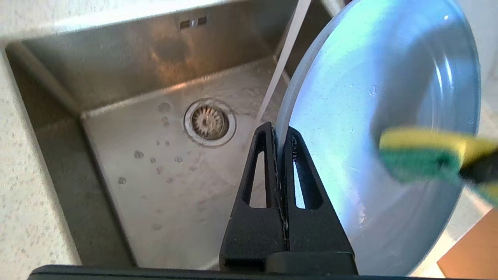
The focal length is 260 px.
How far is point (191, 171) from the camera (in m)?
0.536
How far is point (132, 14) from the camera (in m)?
0.376
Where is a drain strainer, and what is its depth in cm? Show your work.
Position in the image: (210, 123)
Opposite edges: (184, 122), (235, 122)
Span in the image = 235 - 184 = 51 px
Real span ≈ 11.8 cm
Depth = focal length * real span / span in the image = 260 * 11.8 / 51 = 60.2 cm
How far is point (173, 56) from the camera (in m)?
0.502
